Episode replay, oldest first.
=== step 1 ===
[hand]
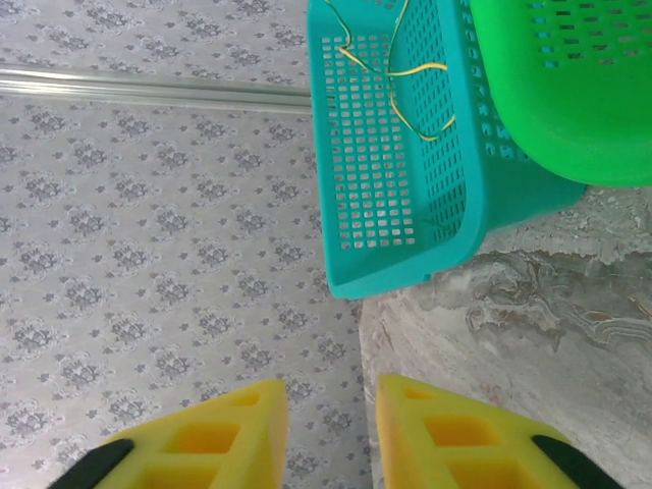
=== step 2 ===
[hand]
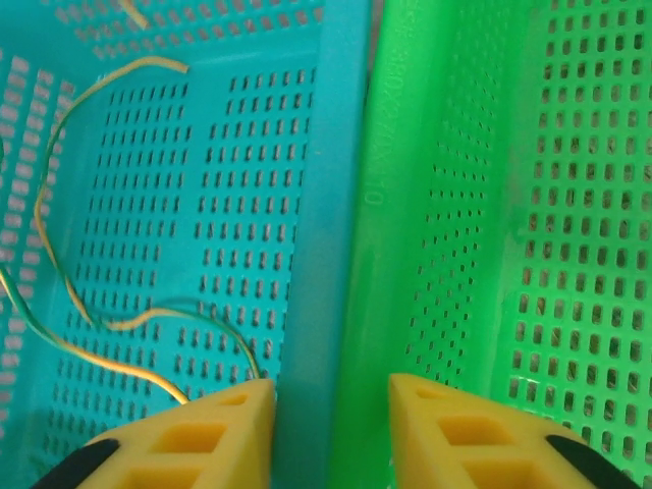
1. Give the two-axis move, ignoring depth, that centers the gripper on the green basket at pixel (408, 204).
right 0.02 m, up 0.04 m
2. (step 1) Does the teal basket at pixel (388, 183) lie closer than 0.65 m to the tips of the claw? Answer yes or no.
yes
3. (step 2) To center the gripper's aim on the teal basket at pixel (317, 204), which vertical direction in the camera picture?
up
